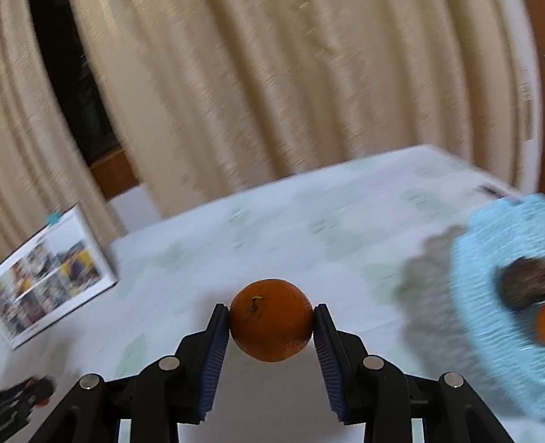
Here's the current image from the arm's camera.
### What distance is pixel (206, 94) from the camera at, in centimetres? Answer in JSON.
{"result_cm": 50.1}

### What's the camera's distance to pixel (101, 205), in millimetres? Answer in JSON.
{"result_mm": 654}

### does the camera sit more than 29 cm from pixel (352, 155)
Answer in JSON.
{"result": true}

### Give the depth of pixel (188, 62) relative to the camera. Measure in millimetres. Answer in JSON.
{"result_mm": 466}

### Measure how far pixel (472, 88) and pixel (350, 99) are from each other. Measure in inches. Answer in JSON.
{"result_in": 17.1}

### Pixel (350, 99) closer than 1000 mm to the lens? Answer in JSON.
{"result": true}

